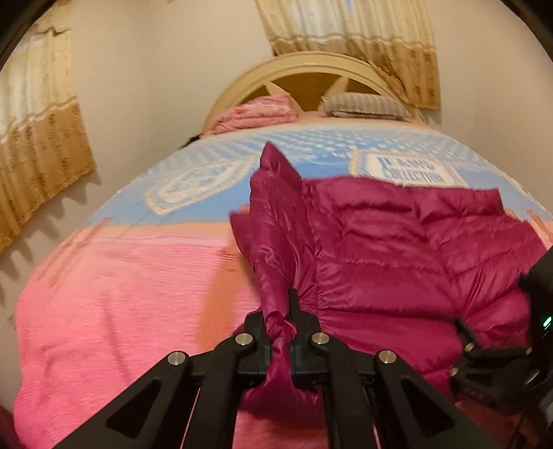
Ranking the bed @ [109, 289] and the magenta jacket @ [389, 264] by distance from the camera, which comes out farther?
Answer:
the bed
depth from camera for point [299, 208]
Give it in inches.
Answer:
7.6 inches
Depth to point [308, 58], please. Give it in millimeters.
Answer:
1347 millimeters
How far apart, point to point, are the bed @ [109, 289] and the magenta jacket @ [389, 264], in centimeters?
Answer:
37.1 centimeters
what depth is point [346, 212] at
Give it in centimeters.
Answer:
22.2 centimeters
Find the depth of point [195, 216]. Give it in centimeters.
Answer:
40.1 centimeters
